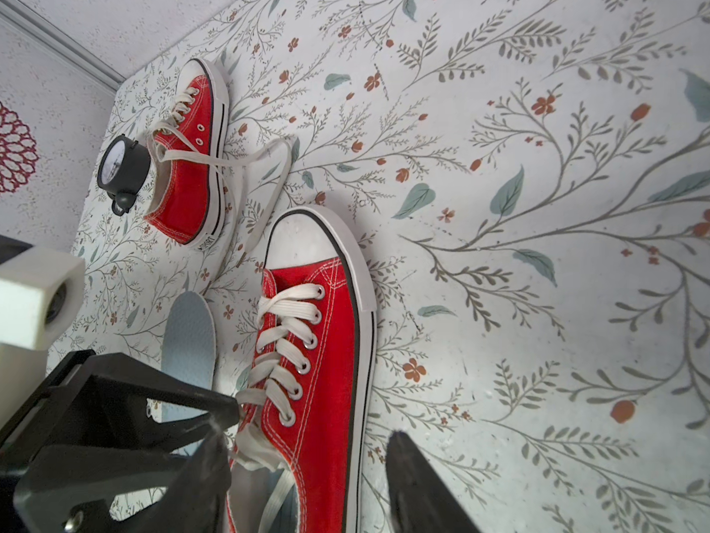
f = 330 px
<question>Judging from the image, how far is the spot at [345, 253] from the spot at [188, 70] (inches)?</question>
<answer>13.8 inches</answer>
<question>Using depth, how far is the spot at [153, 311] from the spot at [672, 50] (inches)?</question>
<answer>19.4 inches</answer>
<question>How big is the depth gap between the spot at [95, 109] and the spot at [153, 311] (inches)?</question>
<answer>10.3 inches</answer>
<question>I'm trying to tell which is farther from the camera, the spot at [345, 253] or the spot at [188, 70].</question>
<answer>the spot at [188, 70]</answer>
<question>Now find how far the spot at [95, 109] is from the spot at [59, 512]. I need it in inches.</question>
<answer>31.9 inches</answer>
